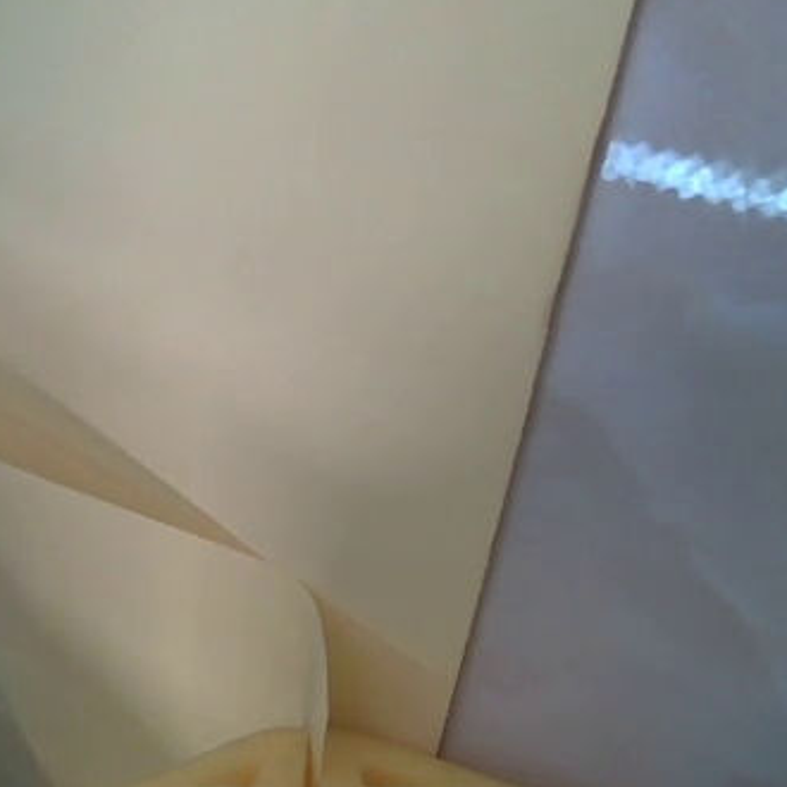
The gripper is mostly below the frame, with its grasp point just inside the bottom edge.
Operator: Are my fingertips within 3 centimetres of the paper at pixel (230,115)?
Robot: No
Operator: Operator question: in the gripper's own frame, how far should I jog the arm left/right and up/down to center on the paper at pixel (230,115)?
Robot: Left by 0.8 centimetres, up by 6.0 centimetres
